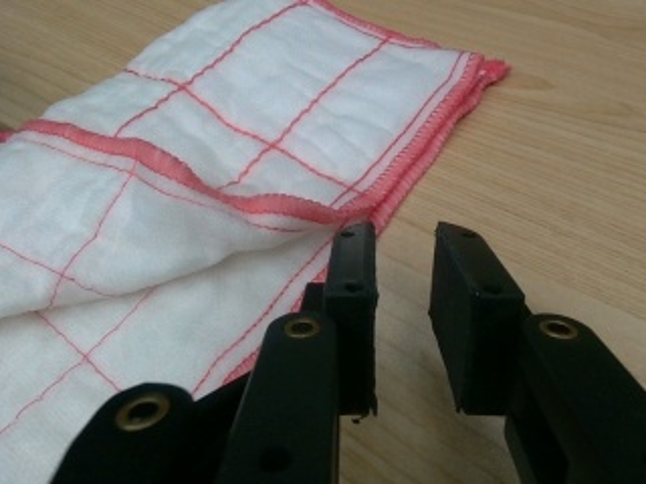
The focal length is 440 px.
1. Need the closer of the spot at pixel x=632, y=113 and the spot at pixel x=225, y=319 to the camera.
spot at pixel x=225, y=319
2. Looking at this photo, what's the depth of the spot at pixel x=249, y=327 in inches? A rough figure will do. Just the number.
5
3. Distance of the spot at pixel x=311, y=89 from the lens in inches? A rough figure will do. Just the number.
7
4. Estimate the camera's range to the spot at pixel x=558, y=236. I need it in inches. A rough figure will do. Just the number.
5
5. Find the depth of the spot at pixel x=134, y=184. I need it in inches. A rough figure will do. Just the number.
5
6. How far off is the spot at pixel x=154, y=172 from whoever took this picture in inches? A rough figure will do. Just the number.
5
